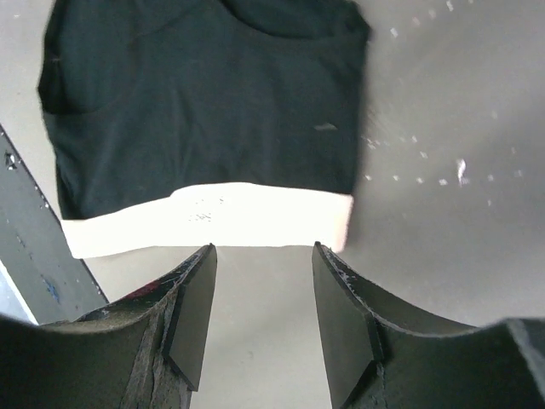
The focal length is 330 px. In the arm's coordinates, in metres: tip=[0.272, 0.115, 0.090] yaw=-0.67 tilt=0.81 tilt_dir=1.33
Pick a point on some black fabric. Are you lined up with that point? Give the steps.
Black fabric: pixel (167, 95)
Going straight down, the gripper lands at: (306, 225)
Error right in the picture ≈ -0.112 m
Error up in the picture ≈ 0.085 m
Picture right, in the arm's axes = (cos(yaw), sin(yaw)) = (cos(-0.67), sin(-0.67)) = (0.784, -0.621)
Picture up, in the arm's axes = (-sin(yaw), cos(yaw)) = (0.621, 0.784)
Move = error right × picture right + error up × picture up = -0.112 × (0.784, -0.621) + 0.085 × (0.621, 0.784) = (-0.035, 0.136) m
New position = tip + move = (0.272, 0.115) + (-0.035, 0.136) = (0.237, 0.251) m
Distance to move = √((-0.035)² + 0.136²) = 0.140 m
Lined up (within 0.02 m)? 0.140 ≥ 0.02, so no
